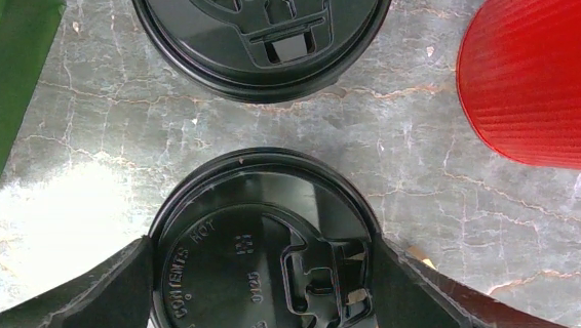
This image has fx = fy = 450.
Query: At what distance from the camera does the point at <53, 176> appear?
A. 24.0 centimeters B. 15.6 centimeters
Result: A. 24.0 centimeters
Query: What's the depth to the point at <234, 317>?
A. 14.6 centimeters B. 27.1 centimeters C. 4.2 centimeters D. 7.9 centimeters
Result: A. 14.6 centimeters
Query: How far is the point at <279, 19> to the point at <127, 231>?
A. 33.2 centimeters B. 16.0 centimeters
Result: B. 16.0 centimeters
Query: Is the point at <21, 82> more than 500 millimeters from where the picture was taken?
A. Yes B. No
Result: B. No
